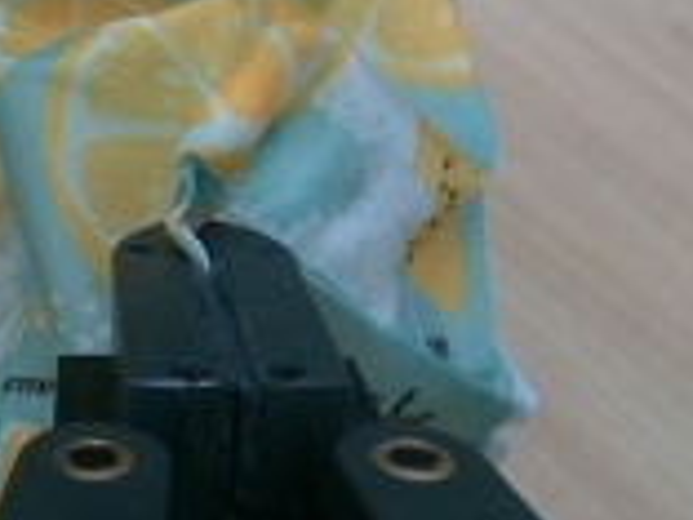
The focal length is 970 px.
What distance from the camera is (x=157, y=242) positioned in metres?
0.115

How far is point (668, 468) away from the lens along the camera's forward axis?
251 mm

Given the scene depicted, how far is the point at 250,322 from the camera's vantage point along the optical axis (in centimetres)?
9.0

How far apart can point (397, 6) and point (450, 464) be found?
0.093m

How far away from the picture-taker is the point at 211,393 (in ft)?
0.262

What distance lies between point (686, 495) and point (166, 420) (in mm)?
196

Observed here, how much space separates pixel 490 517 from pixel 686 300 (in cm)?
22.6

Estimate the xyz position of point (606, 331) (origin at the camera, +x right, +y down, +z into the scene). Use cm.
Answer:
(6.3, 1.8, 27.0)

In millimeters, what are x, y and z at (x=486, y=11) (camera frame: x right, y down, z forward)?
(43, -82, 335)

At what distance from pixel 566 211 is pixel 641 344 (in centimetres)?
4.3

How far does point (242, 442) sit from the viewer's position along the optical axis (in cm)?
8.1

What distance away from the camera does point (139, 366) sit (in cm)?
8.1

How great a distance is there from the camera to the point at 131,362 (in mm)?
81

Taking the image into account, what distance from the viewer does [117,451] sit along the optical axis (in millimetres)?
71

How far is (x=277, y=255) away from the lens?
0.364ft

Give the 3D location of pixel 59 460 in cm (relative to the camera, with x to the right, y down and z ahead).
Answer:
(-2.1, 1.5, 6.9)

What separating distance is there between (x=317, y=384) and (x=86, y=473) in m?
0.022
